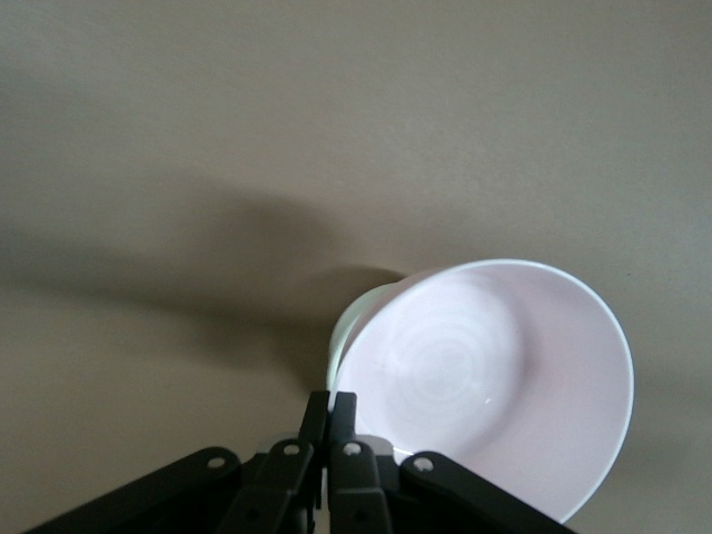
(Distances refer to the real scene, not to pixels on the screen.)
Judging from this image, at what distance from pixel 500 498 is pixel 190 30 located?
10.22 inches

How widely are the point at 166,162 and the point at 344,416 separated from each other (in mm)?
188

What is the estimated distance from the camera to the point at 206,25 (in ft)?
0.769

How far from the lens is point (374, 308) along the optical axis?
17.8 centimetres

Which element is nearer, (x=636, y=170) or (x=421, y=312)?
(x=421, y=312)

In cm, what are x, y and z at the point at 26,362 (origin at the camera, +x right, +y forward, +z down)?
(-20.3, 26.0, 5.5)

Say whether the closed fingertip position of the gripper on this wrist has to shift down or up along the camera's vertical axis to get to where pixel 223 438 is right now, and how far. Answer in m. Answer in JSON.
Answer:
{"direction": "down", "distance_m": 0.058}

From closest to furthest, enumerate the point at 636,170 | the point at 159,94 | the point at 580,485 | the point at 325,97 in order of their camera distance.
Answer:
1. the point at 580,485
2. the point at 159,94
3. the point at 325,97
4. the point at 636,170

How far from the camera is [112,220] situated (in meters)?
0.250

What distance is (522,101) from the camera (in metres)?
0.297

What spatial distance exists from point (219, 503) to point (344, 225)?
0.667 ft

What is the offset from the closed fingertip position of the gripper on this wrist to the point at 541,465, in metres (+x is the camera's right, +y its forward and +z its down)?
(0.089, 0.021, 0.022)

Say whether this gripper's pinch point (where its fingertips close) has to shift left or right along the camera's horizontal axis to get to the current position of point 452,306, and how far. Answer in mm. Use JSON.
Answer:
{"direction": "right", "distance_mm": 52}

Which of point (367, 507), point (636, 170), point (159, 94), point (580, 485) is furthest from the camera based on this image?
point (636, 170)

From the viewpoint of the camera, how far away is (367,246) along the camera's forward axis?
298 mm

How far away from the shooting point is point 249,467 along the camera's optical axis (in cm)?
11.7

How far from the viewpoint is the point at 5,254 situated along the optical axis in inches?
9.48

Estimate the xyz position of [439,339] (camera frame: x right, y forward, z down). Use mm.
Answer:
(37, 199, 31)

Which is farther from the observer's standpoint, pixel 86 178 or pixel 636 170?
pixel 636 170

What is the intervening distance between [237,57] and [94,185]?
0.109m

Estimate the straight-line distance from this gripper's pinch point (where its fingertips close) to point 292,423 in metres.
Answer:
0.170

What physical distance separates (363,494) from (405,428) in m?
0.115

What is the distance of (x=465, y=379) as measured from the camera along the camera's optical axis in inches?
8.03

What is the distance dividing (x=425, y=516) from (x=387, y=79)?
24.3 centimetres

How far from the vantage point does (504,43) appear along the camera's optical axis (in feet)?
0.924

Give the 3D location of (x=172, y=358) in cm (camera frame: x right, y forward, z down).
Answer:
(-12.3, 28.4, 5.7)

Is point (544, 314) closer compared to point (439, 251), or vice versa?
point (544, 314)
